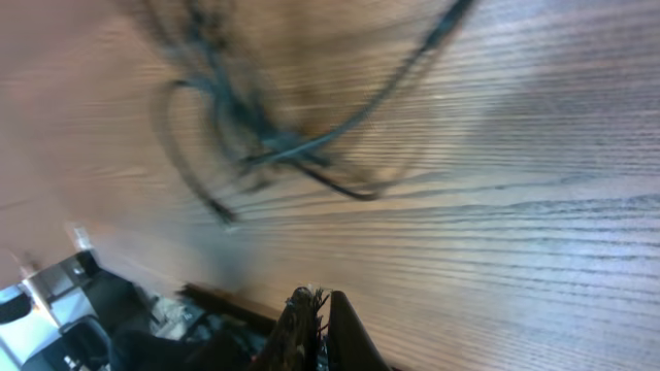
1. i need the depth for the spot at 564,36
Around 5.9 inches.
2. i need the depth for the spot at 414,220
Around 9.3 inches.
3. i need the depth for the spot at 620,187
Around 6.3 inches.
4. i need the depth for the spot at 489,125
Around 7.2 inches.
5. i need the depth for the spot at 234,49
Around 10.3 inches.
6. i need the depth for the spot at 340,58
Around 8.5 inches.
